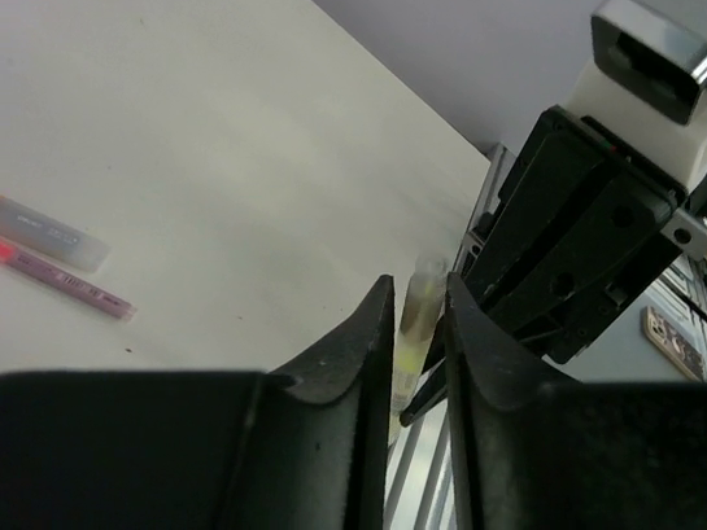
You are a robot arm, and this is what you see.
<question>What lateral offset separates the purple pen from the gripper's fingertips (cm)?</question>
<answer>24.8 cm left</answer>
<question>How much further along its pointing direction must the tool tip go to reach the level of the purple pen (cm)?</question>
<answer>about 10.3 cm</answer>
